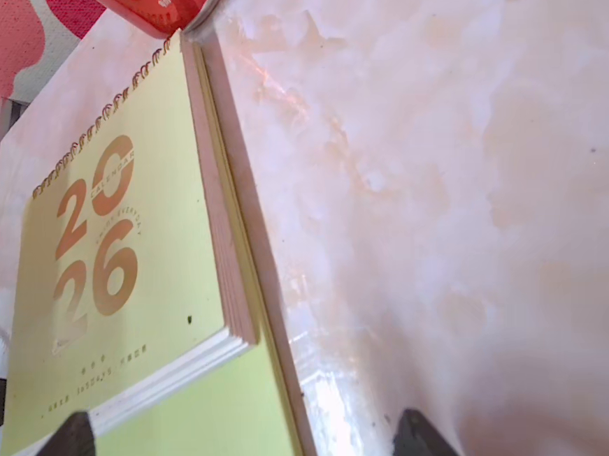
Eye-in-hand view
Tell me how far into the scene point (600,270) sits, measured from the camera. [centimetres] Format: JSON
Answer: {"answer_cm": 10.5}
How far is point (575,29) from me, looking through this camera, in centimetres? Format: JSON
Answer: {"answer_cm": 11.7}
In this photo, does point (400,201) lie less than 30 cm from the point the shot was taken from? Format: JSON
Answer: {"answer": true}
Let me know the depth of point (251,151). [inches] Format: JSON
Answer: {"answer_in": 7.0}
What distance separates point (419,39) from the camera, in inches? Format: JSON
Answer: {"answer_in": 5.7}
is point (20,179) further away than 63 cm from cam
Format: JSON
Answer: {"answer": false}
